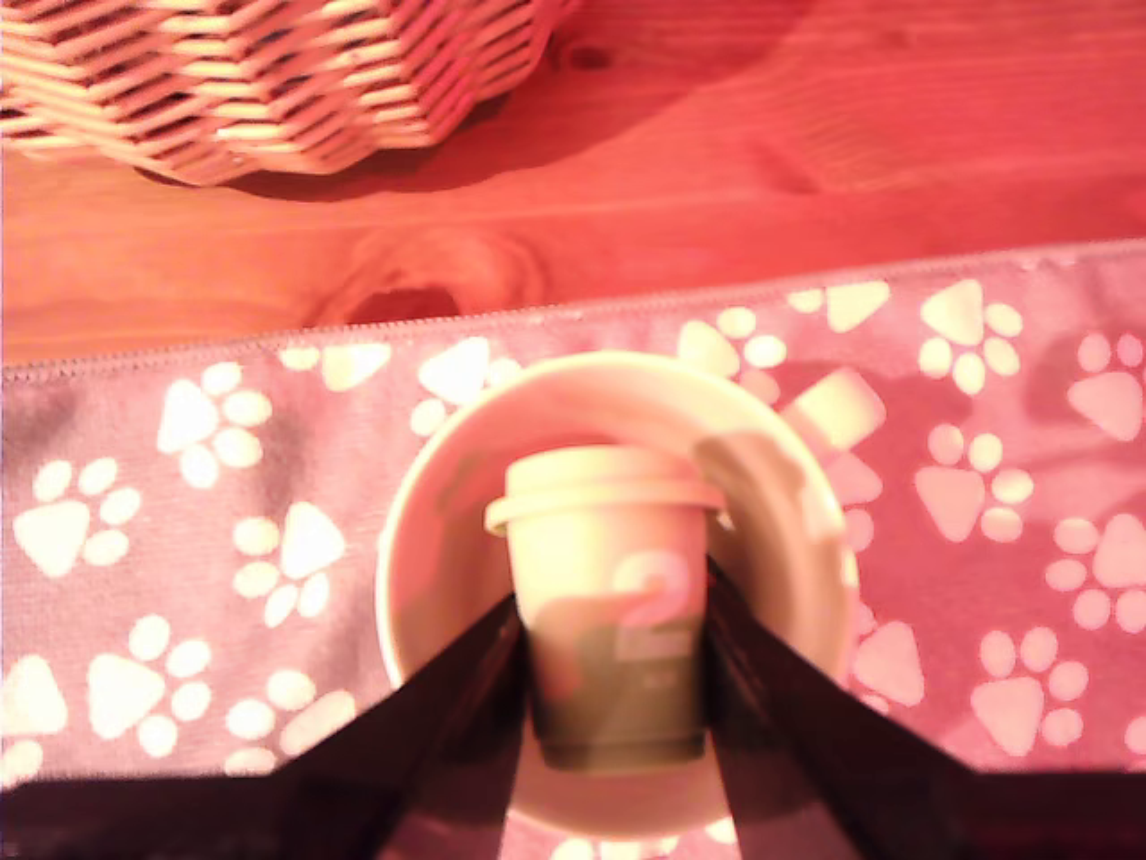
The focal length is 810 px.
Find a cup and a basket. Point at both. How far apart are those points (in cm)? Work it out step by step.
Cup: pixel (602, 524), depth ≈ 10.6 cm
Basket: pixel (188, 90), depth ≈ 17.7 cm
Gap across the image ≈ 12.3 cm
Depth gap = 17.7 − 10.6 = 7.1 cm
Total distance = √(gap across the image² + depth gap²) = √(12.3² + 7.1²) = 14.2 cm
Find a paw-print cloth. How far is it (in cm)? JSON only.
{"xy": [197, 493], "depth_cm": 21.5}
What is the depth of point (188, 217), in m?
0.237
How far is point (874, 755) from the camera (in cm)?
7.8
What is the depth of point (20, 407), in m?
0.213
